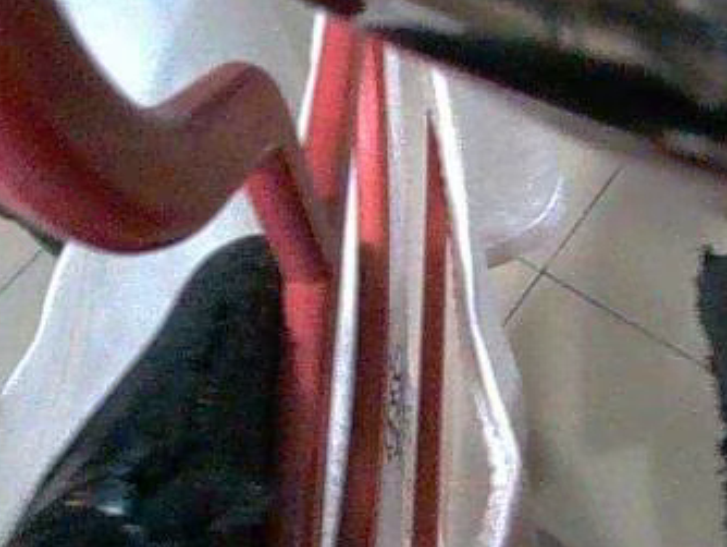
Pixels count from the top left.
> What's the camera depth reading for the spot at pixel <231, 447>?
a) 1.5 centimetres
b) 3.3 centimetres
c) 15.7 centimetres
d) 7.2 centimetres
d
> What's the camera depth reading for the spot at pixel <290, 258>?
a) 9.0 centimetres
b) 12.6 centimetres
a
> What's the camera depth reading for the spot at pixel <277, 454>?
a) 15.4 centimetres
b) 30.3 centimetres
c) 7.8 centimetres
c
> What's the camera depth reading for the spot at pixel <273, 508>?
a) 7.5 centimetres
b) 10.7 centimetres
a
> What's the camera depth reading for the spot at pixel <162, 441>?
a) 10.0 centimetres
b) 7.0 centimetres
b
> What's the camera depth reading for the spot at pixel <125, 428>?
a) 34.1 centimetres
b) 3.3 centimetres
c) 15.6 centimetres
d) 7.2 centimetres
d
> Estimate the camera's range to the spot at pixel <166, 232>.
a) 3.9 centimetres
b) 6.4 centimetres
b
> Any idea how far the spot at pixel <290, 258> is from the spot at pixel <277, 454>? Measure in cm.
2.1 centimetres
